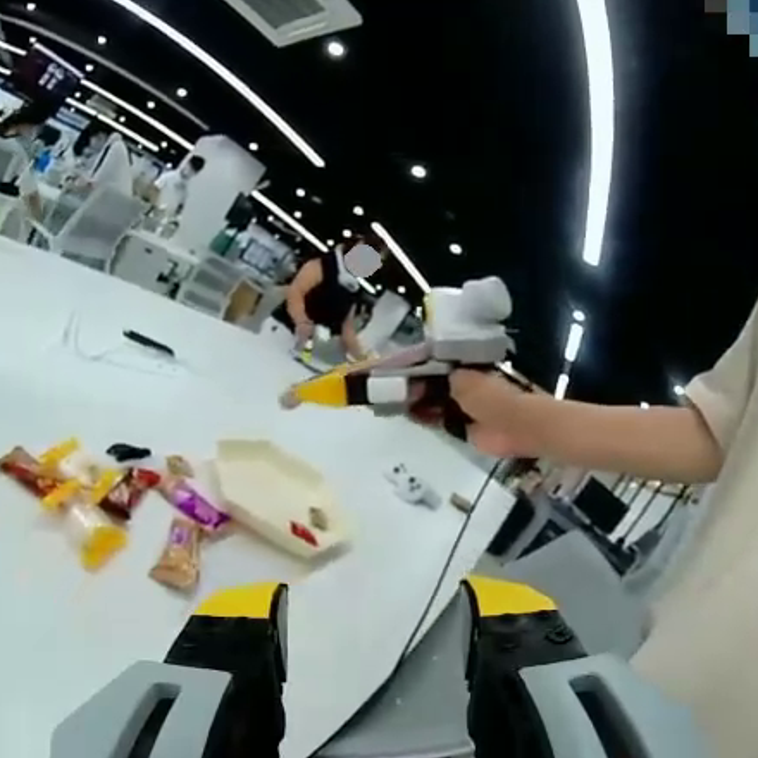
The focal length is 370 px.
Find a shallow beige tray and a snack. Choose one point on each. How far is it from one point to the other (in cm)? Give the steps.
Shallow beige tray: pixel (269, 488), depth ~ 47.7 cm
Snack: pixel (178, 567), depth ~ 24.8 cm
Gap in the image plane ~ 3.0 cm
Depth gap = 47.7 - 24.8 = 22.9 cm
Straight-line distance = sqrt(gap in the image plane**2 + depth gap**2) = sqrt(3.0**2 + 22.9**2) = 23.1 cm
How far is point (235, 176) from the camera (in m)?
4.326
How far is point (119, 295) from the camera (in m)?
0.772
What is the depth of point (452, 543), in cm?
71.1
